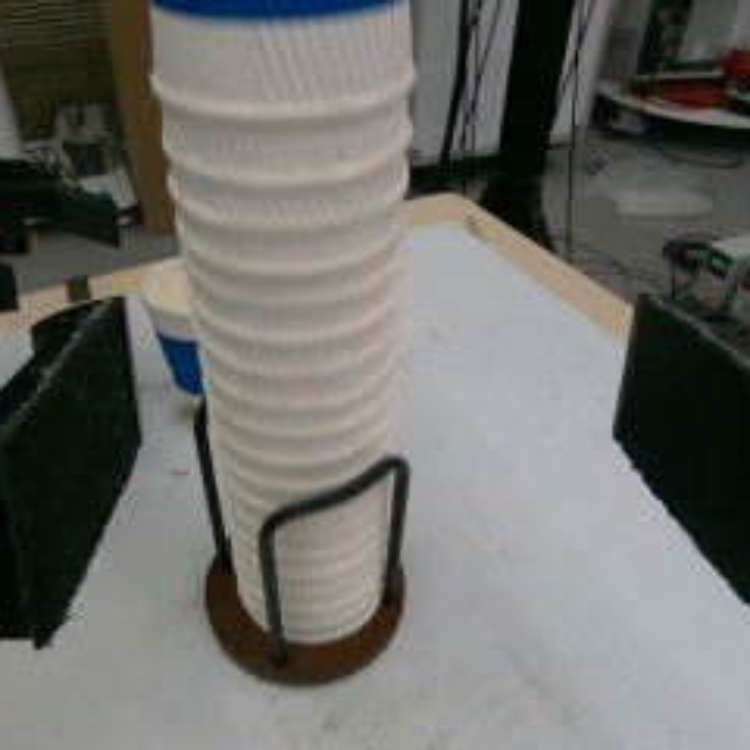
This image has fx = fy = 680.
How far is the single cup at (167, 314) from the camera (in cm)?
46.8
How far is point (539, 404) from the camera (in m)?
0.489
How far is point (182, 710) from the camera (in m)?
0.323
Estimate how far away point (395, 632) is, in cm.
35.0
